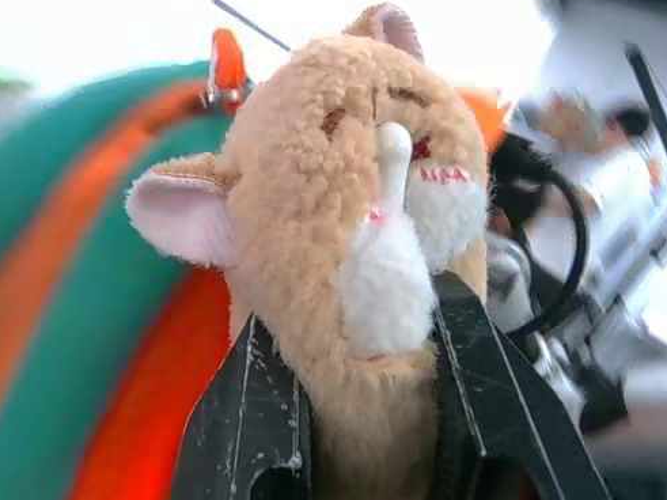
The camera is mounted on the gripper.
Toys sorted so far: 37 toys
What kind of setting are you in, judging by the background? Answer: A bright indoor room, blurred, with people and equipment
What's the distance from my viewpoint to pixel [232, 382]? Measure in centimeters. Format: JSON Answer: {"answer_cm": 6.4}
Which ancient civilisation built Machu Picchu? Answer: The Inca
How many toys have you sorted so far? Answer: I have sorted 37 toys so far.
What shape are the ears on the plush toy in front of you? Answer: Rounded
How far is the tan plush toy at [343, 249] located from pixel [447, 476]? Measure in centimeters. Format: JSON Answer: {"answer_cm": 3.0}
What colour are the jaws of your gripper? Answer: Black
What distance separates the tan plush toy at [343, 249] from the camera? Measure in centimeters. Format: JSON Answer: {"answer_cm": 7.1}
